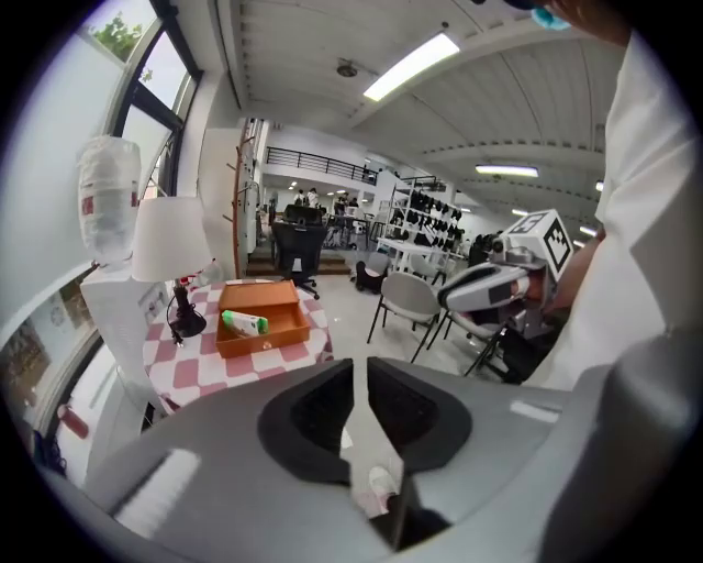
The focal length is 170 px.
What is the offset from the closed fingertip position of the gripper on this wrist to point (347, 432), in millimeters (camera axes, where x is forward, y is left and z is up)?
(612, 41, -801)

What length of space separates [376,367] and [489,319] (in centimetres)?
21.7

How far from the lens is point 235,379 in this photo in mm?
285

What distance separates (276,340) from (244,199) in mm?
2178

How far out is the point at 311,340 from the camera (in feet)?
1.490

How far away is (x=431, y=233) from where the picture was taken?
351.6 cm

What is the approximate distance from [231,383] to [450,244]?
4646 millimetres

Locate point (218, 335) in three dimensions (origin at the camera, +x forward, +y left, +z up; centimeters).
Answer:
(32.8, 33.3, -14.0)

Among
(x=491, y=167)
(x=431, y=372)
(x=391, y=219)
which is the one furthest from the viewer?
(x=391, y=219)

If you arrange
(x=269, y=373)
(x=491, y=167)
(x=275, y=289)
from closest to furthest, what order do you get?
1. (x=269, y=373)
2. (x=275, y=289)
3. (x=491, y=167)

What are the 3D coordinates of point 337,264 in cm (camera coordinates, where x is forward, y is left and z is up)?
(309.4, 30.0, 27.4)

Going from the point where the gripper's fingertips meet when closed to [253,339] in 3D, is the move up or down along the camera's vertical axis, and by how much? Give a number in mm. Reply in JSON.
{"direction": "down", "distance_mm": 92}

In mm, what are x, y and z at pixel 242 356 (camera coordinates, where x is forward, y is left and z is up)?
(344, 277, -194)

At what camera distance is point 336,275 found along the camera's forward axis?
9.469 ft

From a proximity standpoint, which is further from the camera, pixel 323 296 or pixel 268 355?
pixel 323 296

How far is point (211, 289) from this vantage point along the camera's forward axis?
1.880ft

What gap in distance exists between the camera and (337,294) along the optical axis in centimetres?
224.3

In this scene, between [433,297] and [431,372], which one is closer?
[431,372]

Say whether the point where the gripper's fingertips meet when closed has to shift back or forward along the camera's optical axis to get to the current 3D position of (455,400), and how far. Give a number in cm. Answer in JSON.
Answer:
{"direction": "back", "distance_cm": 6.3}

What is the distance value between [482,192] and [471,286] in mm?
5550

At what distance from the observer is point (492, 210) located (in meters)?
3.911

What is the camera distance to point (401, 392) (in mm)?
69

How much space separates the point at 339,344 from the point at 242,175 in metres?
2.074

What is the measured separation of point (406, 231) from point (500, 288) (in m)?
3.398

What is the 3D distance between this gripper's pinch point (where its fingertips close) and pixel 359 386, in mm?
1144

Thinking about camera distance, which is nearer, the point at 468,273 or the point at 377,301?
the point at 468,273

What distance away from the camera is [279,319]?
49.5cm
